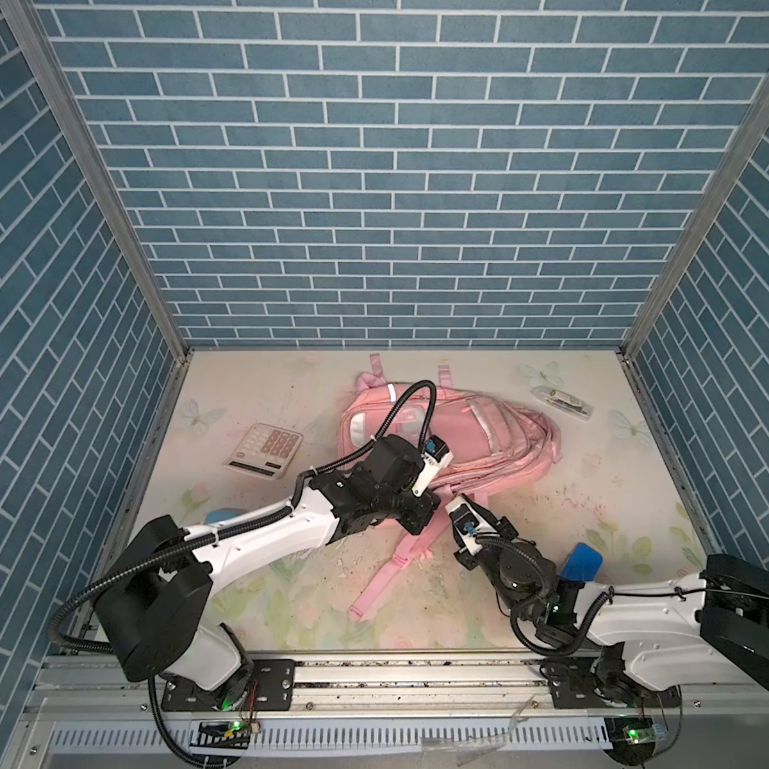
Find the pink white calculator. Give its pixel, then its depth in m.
(264, 450), 1.011 m
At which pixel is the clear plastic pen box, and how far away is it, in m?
(568, 403), 1.114 m
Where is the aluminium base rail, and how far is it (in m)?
(325, 691), 0.758 m
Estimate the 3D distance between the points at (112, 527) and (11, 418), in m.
0.357
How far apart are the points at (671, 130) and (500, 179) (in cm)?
31.0
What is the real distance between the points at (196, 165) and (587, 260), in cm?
84.8
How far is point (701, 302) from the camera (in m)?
1.001
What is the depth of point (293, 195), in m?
0.948
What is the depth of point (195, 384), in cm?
116.6
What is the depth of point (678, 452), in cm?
109.2
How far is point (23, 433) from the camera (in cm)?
72.5
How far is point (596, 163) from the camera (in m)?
0.906
